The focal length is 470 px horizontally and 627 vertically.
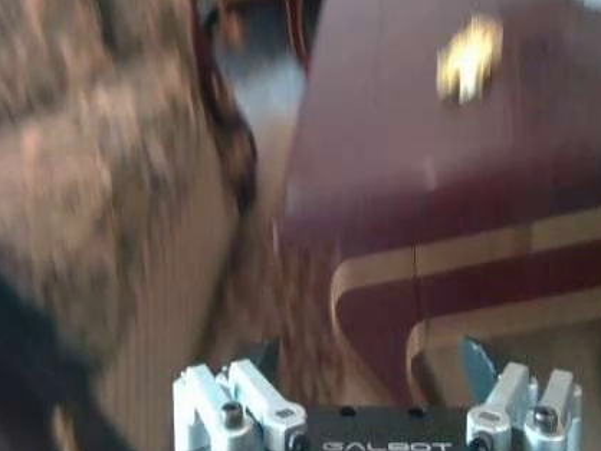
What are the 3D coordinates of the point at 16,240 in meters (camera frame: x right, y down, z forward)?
(-0.396, 0.014, 0.696)

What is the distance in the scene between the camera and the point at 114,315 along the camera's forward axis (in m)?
0.735

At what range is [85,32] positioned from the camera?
1.047 meters

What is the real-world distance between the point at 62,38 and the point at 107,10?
0.118 m

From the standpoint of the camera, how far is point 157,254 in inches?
33.79

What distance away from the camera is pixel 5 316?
0.592 meters

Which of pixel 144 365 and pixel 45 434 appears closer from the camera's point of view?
pixel 45 434

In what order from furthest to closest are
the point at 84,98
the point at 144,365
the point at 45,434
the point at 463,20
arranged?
the point at 84,98
the point at 144,365
the point at 45,434
the point at 463,20

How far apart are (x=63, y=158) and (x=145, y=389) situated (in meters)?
0.328

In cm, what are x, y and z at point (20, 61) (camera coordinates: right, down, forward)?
(-60.0, -26.9, 105.5)

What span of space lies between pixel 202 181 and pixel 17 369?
0.518m

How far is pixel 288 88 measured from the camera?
1.757 metres

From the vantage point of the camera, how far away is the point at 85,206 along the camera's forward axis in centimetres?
72.4

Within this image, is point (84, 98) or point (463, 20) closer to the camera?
point (463, 20)

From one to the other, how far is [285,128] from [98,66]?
2.182 feet

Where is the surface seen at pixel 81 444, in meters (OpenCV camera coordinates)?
(-0.296, 0.223, 0.675)

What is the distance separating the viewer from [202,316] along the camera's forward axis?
105.6 centimetres

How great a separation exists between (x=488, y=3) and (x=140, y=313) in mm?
645

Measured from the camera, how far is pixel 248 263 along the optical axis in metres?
1.240

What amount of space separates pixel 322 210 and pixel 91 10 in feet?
2.833

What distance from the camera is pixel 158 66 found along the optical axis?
1030mm

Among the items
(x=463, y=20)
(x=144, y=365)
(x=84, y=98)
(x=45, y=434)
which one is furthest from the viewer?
(x=84, y=98)

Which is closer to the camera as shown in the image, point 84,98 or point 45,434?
point 45,434
